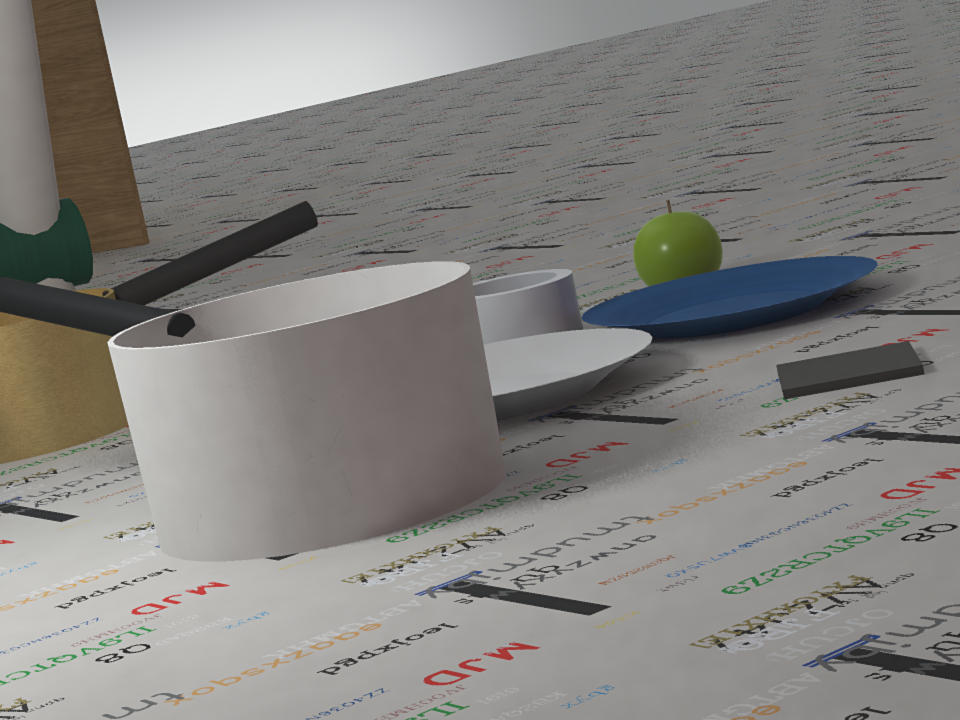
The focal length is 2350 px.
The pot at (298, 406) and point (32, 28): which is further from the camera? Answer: point (32, 28)
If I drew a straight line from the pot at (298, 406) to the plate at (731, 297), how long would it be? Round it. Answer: 60 cm
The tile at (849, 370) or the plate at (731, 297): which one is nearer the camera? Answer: the tile
